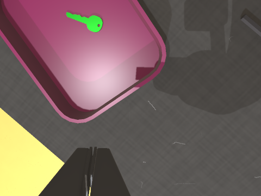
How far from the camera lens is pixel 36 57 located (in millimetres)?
323

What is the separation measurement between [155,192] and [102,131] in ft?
0.42

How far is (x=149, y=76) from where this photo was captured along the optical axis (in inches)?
10.99

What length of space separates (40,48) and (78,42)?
0.192ft

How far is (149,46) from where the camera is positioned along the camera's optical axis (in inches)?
12.36

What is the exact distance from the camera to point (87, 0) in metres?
0.31

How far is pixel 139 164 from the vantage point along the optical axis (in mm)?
350

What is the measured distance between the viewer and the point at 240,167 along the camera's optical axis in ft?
1.13

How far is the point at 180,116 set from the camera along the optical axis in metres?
0.33

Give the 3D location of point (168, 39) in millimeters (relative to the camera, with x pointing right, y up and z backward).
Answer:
(52, 82, -314)

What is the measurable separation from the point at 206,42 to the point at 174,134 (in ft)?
0.46

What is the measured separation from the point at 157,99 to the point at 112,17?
0.439 feet

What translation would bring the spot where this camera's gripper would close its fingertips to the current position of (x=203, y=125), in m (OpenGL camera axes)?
(0.123, -0.013, -0.235)

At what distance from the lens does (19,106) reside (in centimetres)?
34.2

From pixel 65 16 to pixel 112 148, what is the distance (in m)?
0.21

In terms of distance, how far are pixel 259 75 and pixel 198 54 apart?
8.7cm

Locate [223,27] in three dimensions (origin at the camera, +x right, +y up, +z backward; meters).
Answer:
(0.124, 0.095, -0.308)

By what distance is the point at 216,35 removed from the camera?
31.1 cm

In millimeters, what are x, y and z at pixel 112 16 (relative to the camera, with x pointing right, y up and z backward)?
(-26, 114, -308)
